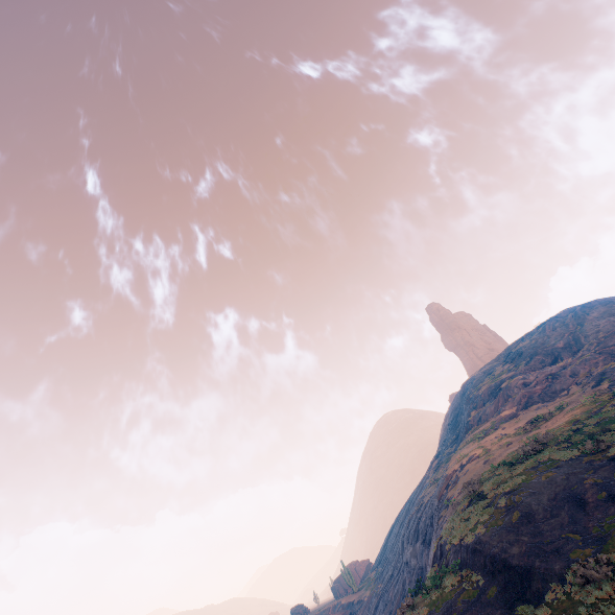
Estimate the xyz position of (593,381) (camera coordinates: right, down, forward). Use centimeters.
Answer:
(2726, 719, 3270)

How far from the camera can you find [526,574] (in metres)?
12.4

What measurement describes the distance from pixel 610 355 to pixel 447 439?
29252mm

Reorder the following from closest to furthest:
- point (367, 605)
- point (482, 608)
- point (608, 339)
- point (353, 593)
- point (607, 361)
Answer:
point (482, 608)
point (607, 361)
point (608, 339)
point (367, 605)
point (353, 593)

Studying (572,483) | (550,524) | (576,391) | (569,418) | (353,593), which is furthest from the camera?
(353,593)

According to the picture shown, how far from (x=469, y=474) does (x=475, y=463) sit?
6.22 feet

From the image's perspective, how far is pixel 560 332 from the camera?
5008cm

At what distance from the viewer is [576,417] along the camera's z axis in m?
23.1

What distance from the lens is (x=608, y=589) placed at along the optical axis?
1004cm

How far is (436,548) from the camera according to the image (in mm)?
18188

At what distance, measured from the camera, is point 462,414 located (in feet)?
194

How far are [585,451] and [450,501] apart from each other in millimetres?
9165

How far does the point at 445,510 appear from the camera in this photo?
23994 millimetres

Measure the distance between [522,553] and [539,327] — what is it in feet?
189

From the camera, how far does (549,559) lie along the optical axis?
12.4 m

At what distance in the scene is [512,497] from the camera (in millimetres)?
15960

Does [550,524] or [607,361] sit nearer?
[550,524]

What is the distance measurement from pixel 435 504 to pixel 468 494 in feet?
35.5

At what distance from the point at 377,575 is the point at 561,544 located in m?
43.8

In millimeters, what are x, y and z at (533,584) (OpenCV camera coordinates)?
(7986, 9865, 11988)

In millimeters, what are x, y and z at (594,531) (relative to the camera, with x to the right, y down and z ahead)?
(10548, 8307, 12528)

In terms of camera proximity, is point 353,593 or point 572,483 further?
point 353,593

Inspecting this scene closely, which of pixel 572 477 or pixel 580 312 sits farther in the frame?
pixel 580 312
